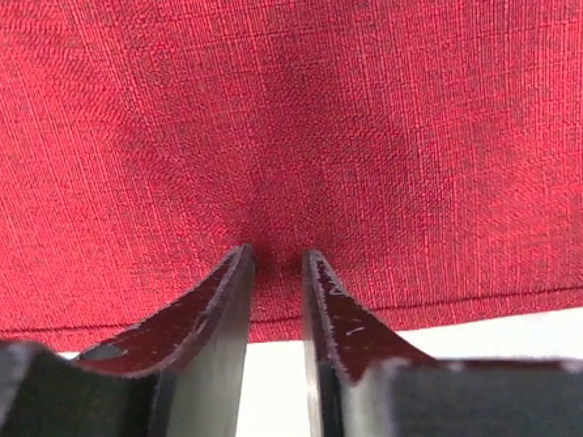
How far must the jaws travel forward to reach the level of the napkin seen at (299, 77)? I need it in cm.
2.4
